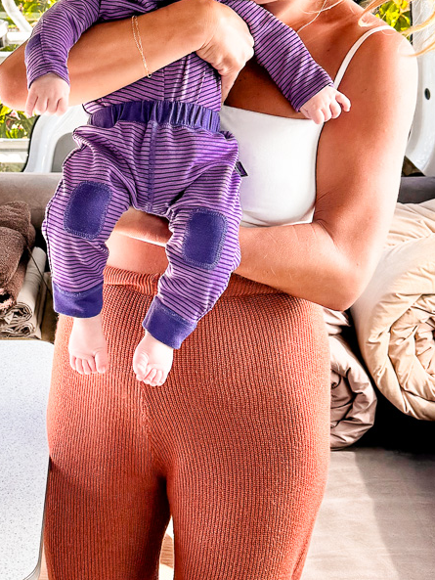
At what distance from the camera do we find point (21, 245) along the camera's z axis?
2917mm

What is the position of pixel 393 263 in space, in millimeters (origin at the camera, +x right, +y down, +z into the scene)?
(468, -72, 2400)

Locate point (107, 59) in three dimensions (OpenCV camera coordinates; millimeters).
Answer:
(-141, -294, 1112)

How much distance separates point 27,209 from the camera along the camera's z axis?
10.7 ft

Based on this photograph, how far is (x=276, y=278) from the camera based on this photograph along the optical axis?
3.79ft

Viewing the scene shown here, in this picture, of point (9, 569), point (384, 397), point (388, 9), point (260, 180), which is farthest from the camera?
point (388, 9)

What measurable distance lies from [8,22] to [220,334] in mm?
2776

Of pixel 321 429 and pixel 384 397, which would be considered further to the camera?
pixel 384 397

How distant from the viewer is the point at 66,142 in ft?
11.9

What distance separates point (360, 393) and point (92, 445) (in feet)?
3.68

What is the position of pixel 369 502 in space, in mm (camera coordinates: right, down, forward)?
(343, 479, 2056)

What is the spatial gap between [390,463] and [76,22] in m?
1.48

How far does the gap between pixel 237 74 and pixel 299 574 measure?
75 centimetres

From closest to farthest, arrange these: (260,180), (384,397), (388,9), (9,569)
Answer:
(9,569), (260,180), (384,397), (388,9)

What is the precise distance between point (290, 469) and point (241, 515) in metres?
0.10

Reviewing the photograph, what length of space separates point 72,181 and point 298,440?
1.52 feet

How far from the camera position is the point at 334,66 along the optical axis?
1237 mm

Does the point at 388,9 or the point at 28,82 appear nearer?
the point at 28,82

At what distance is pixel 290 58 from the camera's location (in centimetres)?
117

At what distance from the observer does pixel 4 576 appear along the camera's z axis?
1.03 meters

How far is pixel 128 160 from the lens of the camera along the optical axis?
118cm

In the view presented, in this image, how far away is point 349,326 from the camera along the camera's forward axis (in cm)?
251
